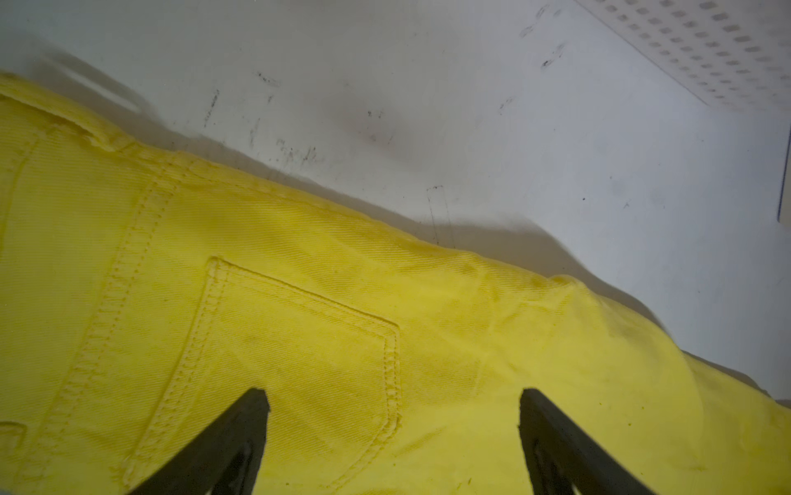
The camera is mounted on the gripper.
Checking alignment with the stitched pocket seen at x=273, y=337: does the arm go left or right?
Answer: left
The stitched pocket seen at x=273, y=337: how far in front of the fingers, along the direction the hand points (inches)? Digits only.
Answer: 2.5
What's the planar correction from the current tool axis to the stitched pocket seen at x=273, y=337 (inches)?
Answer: 2.9 left, 1.4 down
